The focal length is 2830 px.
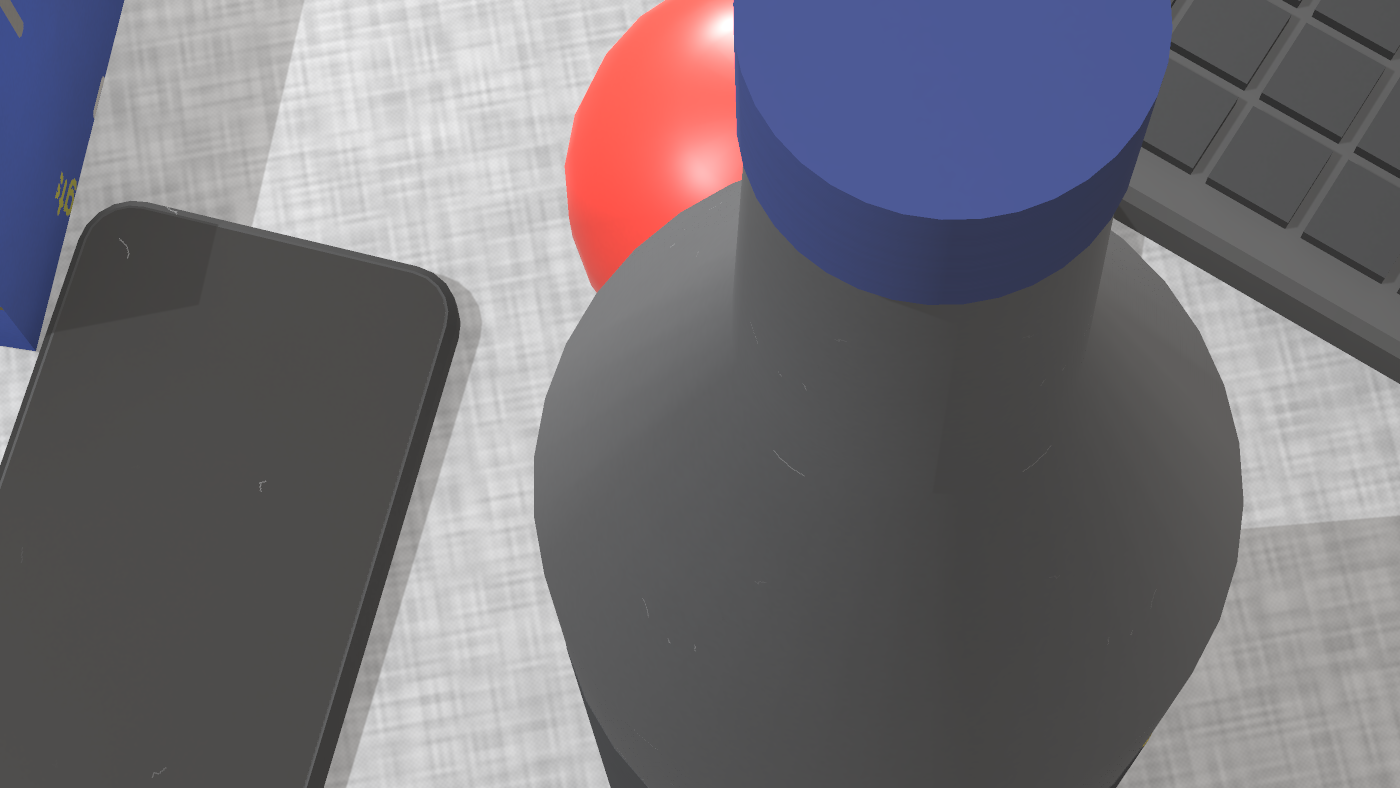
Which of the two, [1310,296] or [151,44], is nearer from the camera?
[1310,296]

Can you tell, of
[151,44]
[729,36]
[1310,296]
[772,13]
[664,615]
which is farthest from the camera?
[151,44]

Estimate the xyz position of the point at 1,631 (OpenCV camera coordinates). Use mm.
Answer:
(-119, 41, 483)

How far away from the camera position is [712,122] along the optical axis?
44.7 centimetres

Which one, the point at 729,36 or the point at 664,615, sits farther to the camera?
the point at 729,36

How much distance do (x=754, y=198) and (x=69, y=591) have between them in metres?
0.297

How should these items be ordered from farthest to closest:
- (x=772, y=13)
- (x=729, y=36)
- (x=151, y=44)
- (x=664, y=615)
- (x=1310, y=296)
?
(x=151, y=44) > (x=1310, y=296) > (x=729, y=36) > (x=664, y=615) > (x=772, y=13)

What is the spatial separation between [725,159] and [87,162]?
0.450 feet

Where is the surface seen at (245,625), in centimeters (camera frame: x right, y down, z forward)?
(-7.8, 4.0, 48.2)

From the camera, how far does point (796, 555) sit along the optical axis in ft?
0.853

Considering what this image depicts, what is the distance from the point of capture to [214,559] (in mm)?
486

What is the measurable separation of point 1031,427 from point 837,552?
0.024 metres

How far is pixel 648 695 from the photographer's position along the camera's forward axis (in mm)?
290

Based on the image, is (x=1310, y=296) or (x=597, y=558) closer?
(x=597, y=558)

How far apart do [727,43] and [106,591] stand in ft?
0.469

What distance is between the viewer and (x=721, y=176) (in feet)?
1.460

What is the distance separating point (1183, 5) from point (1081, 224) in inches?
12.57

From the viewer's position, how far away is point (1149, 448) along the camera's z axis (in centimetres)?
27.1

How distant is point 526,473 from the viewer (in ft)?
1.633

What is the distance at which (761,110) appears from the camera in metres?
0.191

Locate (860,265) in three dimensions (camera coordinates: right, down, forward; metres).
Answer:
(0.011, -0.009, 0.201)

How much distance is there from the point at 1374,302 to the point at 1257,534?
0.147ft

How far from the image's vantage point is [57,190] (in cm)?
50.4
